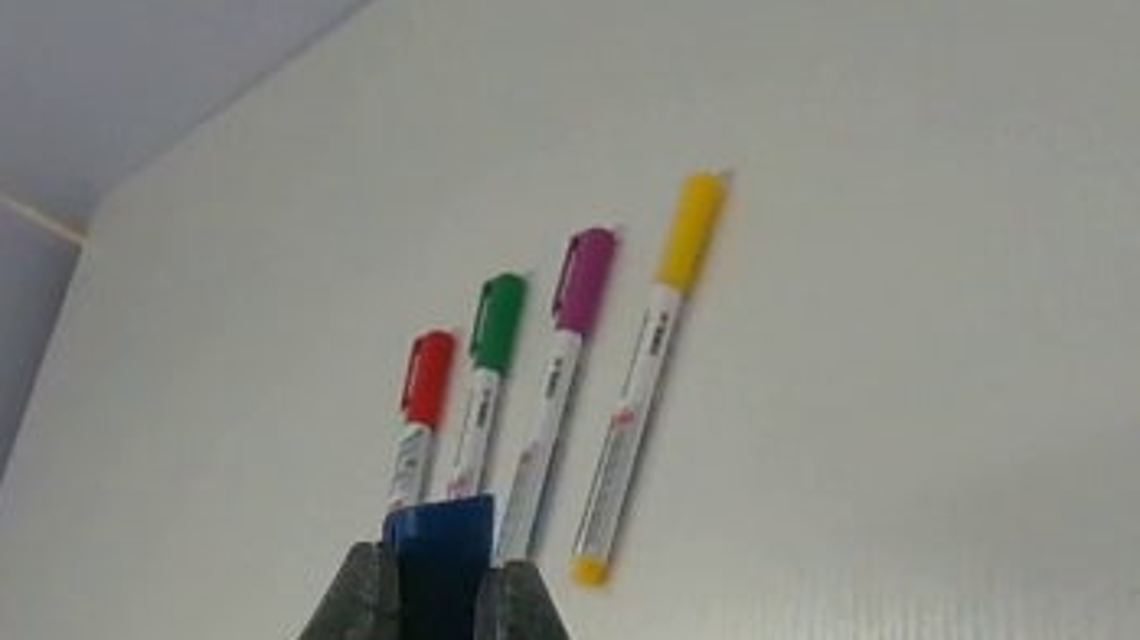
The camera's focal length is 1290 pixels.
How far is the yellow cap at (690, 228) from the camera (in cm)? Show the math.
Actual size ≈ 4.0 cm
Edges: (672, 284), (709, 173)
Size in the image = √((709 - 672)² + (284 - 173)²) = 117 px
Depth = focal length · actual size / size in the image = 1290 · 4.0 / 117 = 44.1 cm
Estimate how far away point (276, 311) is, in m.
0.633
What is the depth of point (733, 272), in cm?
40.6
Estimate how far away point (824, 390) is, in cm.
35.8
